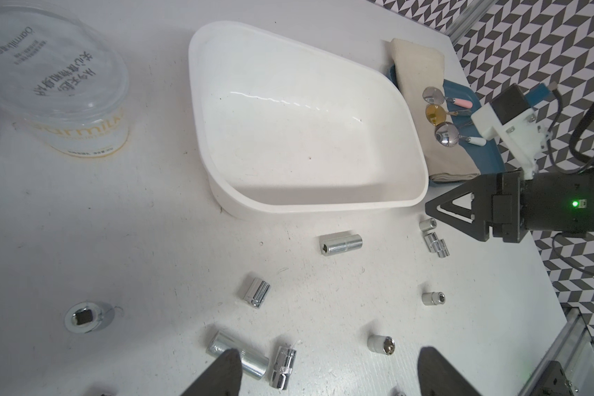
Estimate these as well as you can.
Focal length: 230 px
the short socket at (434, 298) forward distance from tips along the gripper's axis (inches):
6.4
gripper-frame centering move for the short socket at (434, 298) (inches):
right by 6.2 and down by 5.3
